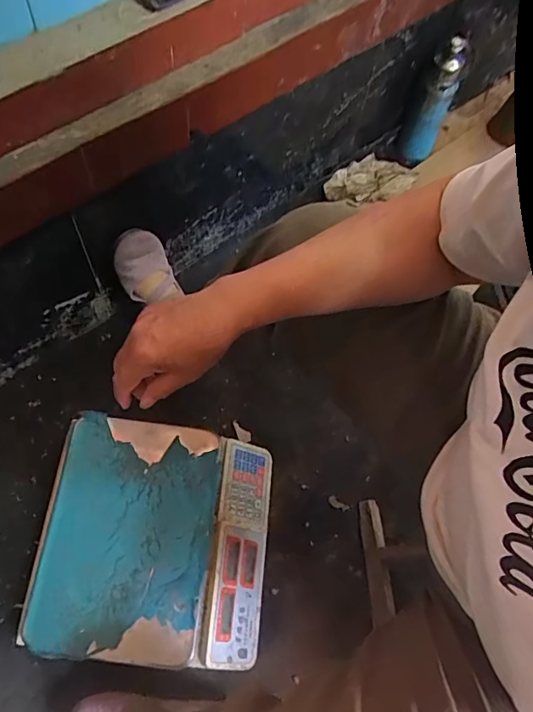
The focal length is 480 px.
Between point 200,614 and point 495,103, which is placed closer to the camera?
point 200,614

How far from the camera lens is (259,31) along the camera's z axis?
658 mm

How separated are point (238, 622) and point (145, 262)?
562 mm

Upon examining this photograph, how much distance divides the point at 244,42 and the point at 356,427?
1.883ft

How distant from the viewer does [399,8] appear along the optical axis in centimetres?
75.1

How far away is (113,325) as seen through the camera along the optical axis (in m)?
0.891

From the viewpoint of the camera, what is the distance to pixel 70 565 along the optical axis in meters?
0.607

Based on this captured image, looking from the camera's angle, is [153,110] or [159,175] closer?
[153,110]

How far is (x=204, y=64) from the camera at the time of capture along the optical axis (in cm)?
63.1

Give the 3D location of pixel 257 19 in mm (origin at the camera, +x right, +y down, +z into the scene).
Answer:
(-16, -415, 656)

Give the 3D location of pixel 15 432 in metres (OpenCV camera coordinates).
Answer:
(-0.424, 0.133, 0.771)

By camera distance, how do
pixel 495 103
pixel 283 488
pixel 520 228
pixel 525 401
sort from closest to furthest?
pixel 525 401, pixel 520 228, pixel 283 488, pixel 495 103

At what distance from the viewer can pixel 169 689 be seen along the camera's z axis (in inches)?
23.92

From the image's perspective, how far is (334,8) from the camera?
0.695 meters

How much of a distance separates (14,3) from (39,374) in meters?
0.519

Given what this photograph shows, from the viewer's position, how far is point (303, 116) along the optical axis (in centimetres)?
86.1

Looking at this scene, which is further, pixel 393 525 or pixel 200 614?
pixel 393 525

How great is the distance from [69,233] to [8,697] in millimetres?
655

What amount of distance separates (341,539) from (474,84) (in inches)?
40.99

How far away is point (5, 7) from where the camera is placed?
500 millimetres

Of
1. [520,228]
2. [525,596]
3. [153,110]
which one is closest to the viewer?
[525,596]

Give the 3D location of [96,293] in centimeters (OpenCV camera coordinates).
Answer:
(-29.2, -10.0, 81.3)

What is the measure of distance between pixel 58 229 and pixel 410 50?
2.249ft
